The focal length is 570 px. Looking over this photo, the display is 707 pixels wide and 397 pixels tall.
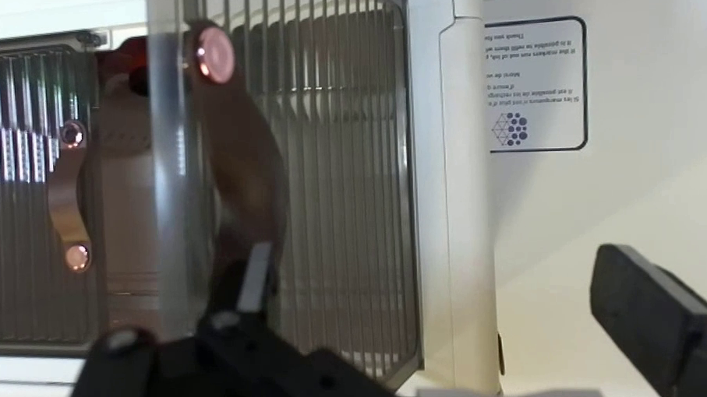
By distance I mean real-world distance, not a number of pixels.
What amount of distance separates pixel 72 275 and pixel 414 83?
242mm

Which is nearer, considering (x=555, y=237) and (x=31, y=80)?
(x=31, y=80)

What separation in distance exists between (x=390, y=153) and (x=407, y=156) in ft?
0.064

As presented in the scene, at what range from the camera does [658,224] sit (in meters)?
0.473

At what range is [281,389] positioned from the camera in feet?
0.298

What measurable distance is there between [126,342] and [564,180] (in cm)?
44.3

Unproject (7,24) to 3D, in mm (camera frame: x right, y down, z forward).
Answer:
(-212, -107, 340)

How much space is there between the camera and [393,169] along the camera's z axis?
277 mm

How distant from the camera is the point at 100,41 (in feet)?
1.106

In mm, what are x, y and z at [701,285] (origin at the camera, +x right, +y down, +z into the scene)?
(276, 69, 470)

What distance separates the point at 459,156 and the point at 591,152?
24.3 centimetres

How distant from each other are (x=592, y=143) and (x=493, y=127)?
3.13 inches

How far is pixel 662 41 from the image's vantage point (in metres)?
0.461

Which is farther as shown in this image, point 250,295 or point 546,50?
point 546,50

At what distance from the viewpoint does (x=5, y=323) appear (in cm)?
37.1

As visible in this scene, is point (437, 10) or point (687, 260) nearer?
point (437, 10)

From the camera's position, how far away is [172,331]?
14.6 cm

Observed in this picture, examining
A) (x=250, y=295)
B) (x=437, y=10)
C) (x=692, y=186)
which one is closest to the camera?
(x=250, y=295)

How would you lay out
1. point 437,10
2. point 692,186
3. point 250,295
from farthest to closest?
point 692,186
point 437,10
point 250,295

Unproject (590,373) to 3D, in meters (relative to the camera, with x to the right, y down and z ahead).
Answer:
(0.199, 0.148, 0.494)

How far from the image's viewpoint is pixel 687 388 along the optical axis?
0.309 ft

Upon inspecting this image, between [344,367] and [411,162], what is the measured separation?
20.3 centimetres

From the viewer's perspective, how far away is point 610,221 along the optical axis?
1.577 feet
